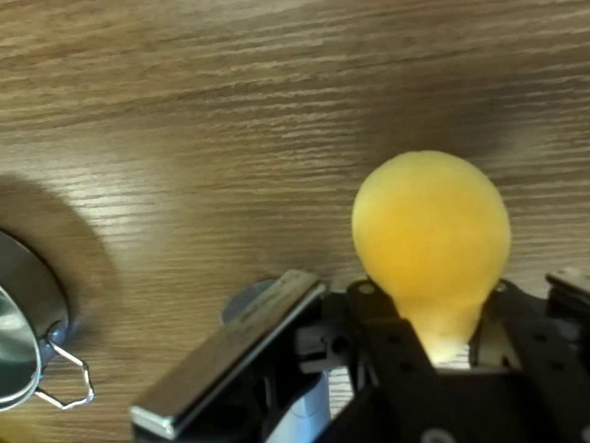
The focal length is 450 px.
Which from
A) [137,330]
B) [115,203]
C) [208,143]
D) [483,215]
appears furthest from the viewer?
[137,330]

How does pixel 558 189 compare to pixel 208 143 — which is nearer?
pixel 558 189

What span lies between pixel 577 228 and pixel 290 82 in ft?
0.386

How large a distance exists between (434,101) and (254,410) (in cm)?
11.3

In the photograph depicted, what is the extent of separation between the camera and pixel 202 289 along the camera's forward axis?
0.209 m

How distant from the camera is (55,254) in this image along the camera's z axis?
0.221 metres

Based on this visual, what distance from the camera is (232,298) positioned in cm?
20.2

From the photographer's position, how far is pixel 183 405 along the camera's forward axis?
0.087m

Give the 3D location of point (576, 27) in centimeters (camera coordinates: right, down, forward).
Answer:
(8.8, -6.0, 13.4)

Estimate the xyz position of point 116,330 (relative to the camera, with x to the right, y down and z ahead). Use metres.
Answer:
(-0.088, 0.054, 0.232)

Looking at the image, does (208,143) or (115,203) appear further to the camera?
(115,203)

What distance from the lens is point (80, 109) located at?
18.6 centimetres

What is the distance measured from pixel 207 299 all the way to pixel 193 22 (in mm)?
116

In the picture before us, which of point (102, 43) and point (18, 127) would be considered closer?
point (102, 43)

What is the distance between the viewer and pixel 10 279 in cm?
20.3

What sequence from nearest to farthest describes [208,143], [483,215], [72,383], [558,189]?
[483,215]
[558,189]
[208,143]
[72,383]

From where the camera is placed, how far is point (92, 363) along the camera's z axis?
0.246 metres

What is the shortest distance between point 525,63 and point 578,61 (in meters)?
0.016

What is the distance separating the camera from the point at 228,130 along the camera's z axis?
6.90 inches

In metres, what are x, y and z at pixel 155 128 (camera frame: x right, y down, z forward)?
(-0.054, -0.036, 0.182)

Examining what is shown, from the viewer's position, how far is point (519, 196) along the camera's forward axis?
0.521 ft

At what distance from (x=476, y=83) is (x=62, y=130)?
161 mm

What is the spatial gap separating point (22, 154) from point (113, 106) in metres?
0.051
